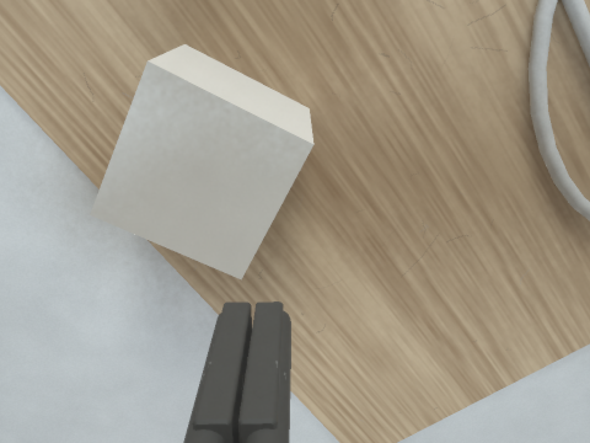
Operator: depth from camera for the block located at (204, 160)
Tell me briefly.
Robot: Estimated at 13.0 centimeters.
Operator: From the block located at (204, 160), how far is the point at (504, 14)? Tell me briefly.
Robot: It comes to 10.5 centimeters.
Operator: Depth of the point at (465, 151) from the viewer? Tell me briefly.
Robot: Estimated at 17.5 centimeters.
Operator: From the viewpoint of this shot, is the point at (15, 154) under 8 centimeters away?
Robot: No
